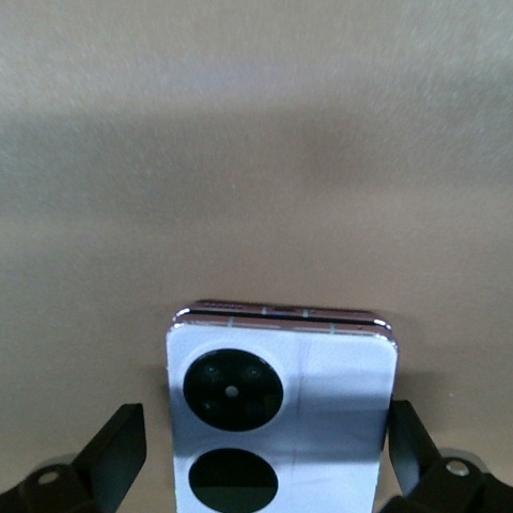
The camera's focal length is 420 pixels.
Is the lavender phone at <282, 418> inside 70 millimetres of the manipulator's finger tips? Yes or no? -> yes
